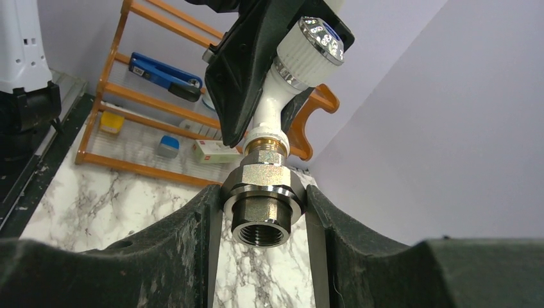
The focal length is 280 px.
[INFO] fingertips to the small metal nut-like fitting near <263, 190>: 2.8 cm
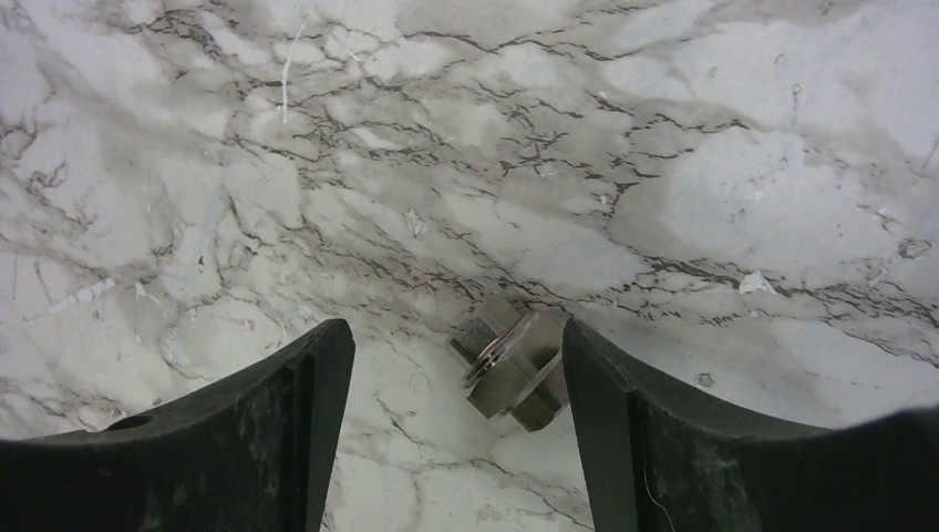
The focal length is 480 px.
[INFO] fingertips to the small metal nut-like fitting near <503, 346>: 2.2 cm
